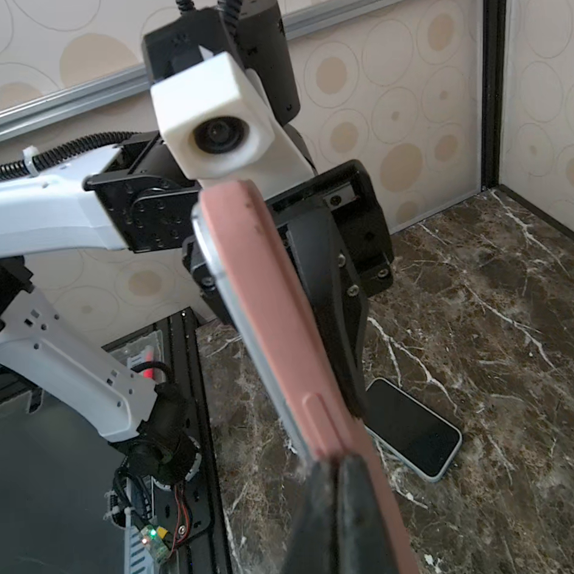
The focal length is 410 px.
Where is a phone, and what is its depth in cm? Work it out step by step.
Position in the image: (407, 426)
Edge pixels: (391, 451), (423, 405)
Size in pixels = √((423 − 391)² + (451 − 405)²) = 56 px
Actual size ≈ 7.4 cm
Distance = focal length × actual size / size in pixels = 410 × 7.4 / 56 = 54.2 cm
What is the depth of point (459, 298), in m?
0.715
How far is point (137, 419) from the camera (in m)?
0.479
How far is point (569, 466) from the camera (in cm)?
49.6
